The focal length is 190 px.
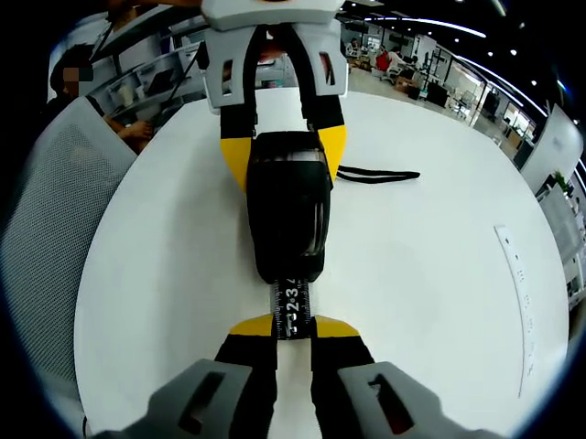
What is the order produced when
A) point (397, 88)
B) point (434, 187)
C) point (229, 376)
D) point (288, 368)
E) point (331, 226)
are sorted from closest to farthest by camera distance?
point (229, 376) < point (288, 368) < point (331, 226) < point (434, 187) < point (397, 88)

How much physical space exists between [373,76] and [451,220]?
203.51 inches

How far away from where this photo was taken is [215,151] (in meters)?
0.229

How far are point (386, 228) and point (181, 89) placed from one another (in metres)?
1.024

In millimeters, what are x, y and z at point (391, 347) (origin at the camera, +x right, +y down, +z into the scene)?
(70, 89, 108)

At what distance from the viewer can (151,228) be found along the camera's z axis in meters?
0.161

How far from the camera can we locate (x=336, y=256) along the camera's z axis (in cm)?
15.0

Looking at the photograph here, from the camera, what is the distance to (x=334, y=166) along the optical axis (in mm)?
130

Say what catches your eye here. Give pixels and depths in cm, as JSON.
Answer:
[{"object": "thin black strap", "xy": [375, 174], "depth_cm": 20.1}, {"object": "case", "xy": [288, 215], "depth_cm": 9.2}, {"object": "blade", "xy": [291, 306], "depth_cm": 11.7}]

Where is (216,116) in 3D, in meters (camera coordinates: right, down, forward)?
(-0.148, -0.205, 0.298)

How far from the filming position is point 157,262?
141mm

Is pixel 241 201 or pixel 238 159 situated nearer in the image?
pixel 238 159

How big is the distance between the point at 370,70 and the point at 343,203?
5.538 m

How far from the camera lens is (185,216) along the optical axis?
169mm

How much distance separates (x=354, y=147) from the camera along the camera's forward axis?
238mm

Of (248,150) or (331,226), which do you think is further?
(331,226)

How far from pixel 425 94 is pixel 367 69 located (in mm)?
1794

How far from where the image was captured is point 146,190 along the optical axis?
19.1 cm
